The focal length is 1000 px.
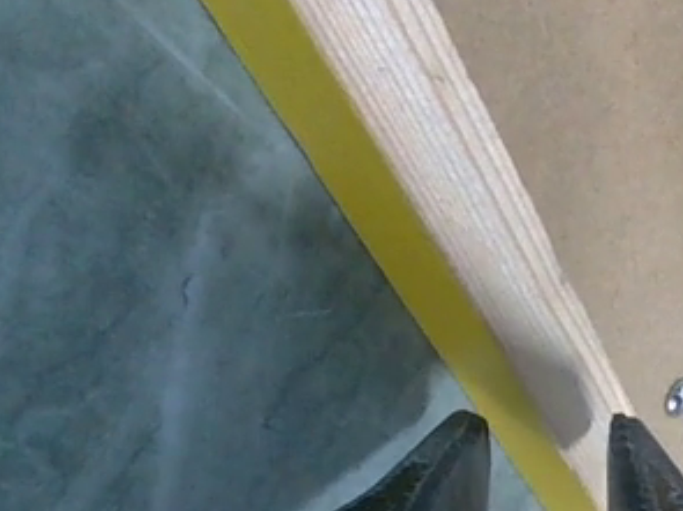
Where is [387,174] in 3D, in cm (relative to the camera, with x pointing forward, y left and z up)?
(12.2, -0.6, 1.0)

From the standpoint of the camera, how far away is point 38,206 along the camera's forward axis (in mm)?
116

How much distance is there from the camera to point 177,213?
4.91 inches

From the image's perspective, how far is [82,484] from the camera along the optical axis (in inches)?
5.01

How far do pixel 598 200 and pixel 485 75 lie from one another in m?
0.031

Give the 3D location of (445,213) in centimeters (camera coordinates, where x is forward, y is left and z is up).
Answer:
(12.4, -1.3, 0.5)

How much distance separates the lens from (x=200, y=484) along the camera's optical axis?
0.449 feet

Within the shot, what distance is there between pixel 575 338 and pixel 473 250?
0.025 m

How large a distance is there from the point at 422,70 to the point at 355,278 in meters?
0.037

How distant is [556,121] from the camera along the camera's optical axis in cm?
14.1

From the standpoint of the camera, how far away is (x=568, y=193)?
0.145 m

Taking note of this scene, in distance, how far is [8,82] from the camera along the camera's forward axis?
11.1 cm

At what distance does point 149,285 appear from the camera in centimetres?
12.5

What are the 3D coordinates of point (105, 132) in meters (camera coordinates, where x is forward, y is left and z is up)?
(0.118, 0.024, 0.013)

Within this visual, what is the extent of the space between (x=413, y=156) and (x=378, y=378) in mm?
42

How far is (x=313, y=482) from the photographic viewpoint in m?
0.148

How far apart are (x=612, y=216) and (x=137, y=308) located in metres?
0.072

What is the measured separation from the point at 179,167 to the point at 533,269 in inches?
1.82
